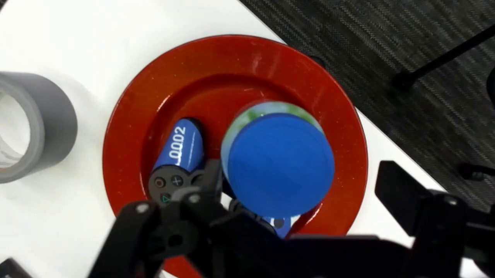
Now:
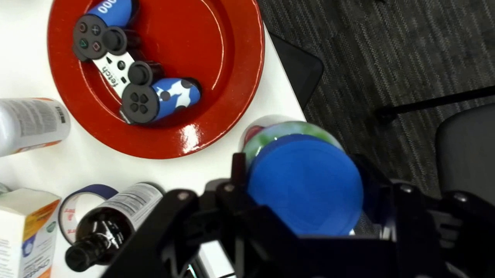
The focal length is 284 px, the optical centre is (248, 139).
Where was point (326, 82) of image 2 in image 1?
[332, 75]
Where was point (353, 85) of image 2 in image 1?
[359, 66]
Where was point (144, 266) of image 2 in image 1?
on the gripper
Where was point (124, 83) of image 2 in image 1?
hidden
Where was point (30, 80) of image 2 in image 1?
hidden
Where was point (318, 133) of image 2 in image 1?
moved
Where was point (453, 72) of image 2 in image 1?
[449, 13]
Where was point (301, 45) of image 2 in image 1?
hidden
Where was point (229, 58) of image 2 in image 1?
hidden
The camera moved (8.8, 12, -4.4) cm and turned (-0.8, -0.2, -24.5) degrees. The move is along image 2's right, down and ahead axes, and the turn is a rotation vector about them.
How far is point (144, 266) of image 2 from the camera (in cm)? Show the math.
Match in image 1: it moves with the camera, so can't triangulate
Depth by eye: about 8.0 cm
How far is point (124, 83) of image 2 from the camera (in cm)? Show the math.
Match in image 1: hidden, so can't triangulate
Depth by eye: about 30.9 cm
